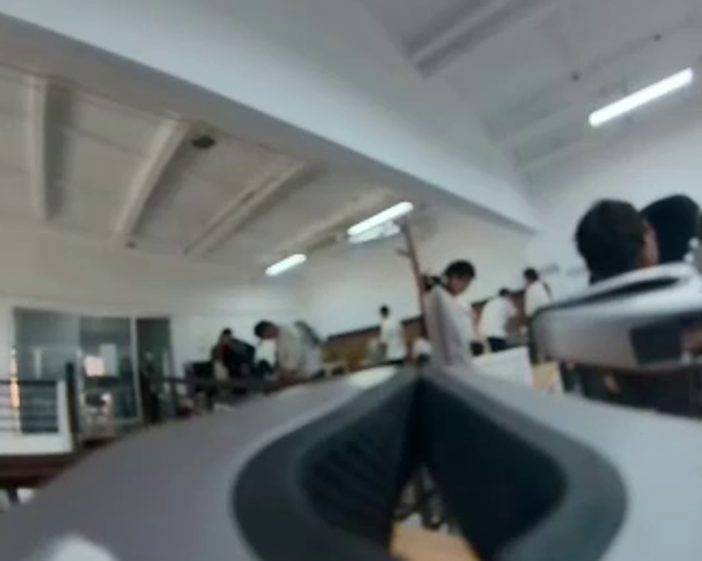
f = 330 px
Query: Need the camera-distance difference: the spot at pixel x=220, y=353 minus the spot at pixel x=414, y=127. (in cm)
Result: Around 304 centimetres
